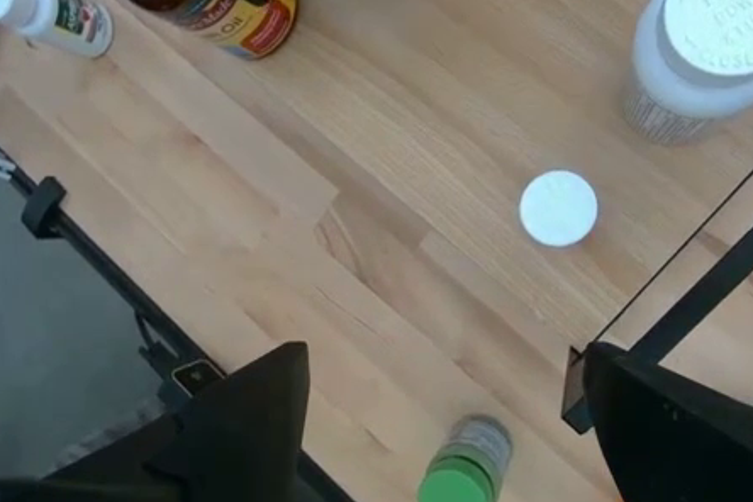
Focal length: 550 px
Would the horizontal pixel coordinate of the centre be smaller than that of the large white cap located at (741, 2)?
Yes.
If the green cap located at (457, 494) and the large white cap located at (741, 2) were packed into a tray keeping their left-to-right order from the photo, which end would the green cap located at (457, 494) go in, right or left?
Left.
